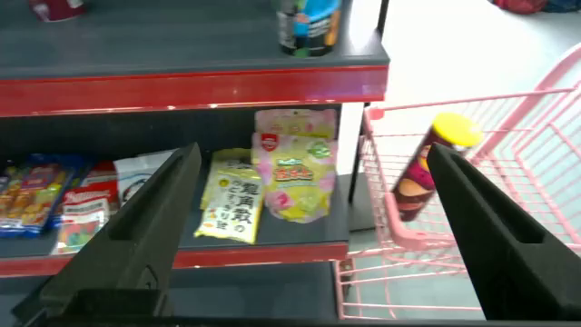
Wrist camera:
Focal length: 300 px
What's the camera's distance to pixel (x=447, y=27), in m? around 2.575 meters
Report the depth value at pixel (x=52, y=41). Give it in m. around 0.411 meters
I'd like to know the distance between pixel (x=447, y=27) and pixel (x=106, y=207). Give it in m. around 2.906 meters
For this photo, is pixel (x=106, y=207) or pixel (x=158, y=94) closer to the camera? pixel (x=158, y=94)
I'd like to know the distance between pixel (x=283, y=55) and pixel (x=158, y=94). Give it in m. around 0.148 meters
Would you say pixel (x=76, y=107) lies more than 0.24 meters from where the camera is? Answer yes or no. yes
How far away from the viewer does pixel (x=326, y=166) sit, in m? around 0.583 meters
